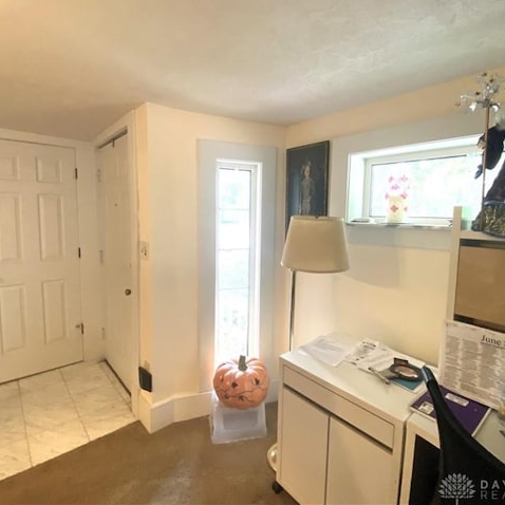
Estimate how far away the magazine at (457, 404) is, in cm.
107.0
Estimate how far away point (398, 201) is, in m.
1.712
